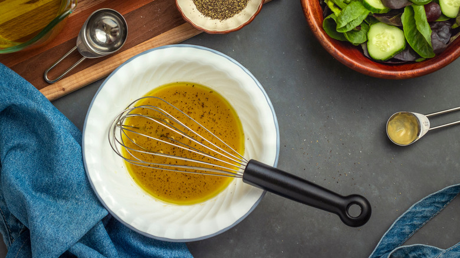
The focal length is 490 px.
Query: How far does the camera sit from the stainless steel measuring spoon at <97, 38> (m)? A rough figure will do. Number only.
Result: 0.47
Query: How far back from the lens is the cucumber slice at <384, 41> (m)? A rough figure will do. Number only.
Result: 0.46
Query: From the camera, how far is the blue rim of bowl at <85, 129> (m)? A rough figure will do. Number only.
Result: 0.44
